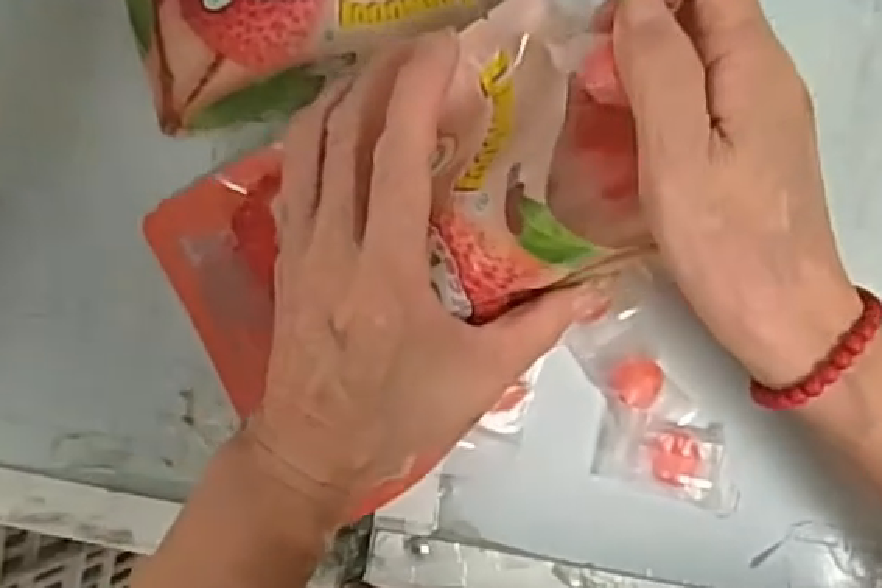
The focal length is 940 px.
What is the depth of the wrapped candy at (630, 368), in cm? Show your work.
Opposite edges: (602, 316), (680, 424)
Actual size ≈ 5.4 cm
Size in pixels = sqrt((680 - 602)^2 + (424 - 316)^2) = 133 px
Distance = focal length * actual size / size in pixels = 940 * 5.4 / 133 = 38.2 cm
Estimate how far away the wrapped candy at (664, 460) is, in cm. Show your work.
Opposite edges: (591, 467), (737, 497)
Actual size ≈ 6.0 cm
Size in pixels = sqrt((737 - 591)^2 + (497 - 467)^2) = 149 px
Distance = focal length * actual size / size in pixels = 940 * 6.0 / 149 = 37.9 cm
